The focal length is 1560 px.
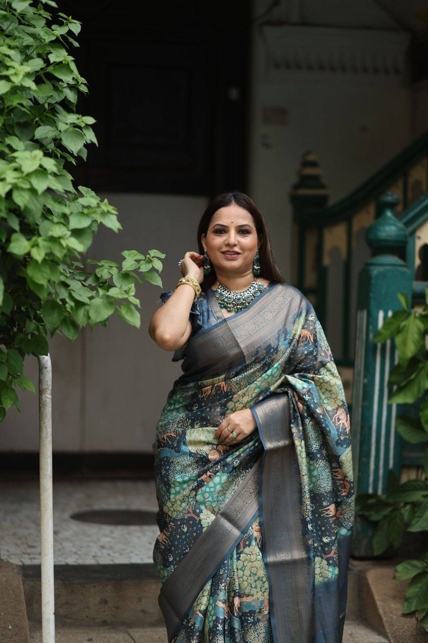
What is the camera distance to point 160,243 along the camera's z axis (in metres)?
9.65

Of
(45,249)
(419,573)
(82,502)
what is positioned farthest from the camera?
(82,502)

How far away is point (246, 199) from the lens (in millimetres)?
5305

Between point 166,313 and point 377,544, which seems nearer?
point 166,313

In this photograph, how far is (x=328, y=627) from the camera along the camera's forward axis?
514cm

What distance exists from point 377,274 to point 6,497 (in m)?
3.11

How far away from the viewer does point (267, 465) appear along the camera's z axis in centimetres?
517

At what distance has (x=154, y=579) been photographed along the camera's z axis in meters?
6.41

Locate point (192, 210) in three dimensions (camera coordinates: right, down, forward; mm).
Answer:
(-131, -692, 9685)

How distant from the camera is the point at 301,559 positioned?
5122 mm

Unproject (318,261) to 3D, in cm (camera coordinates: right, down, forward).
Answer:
(58, -34, 875)

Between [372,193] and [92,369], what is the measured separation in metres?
2.27

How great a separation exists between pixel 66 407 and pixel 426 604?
4.09 m

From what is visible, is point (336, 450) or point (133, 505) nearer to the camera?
point (336, 450)

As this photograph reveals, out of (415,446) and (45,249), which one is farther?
(415,446)

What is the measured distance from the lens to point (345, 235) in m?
8.59

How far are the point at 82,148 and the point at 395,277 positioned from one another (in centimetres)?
277

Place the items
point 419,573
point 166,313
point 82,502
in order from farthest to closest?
1. point 82,502
2. point 419,573
3. point 166,313

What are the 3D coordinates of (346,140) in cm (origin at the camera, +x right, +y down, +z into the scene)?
(80, -110, 946)

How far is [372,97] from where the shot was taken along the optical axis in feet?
31.1

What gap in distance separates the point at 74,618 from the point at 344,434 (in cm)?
159

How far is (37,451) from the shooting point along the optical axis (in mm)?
9595

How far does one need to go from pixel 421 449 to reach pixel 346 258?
6.27 feet
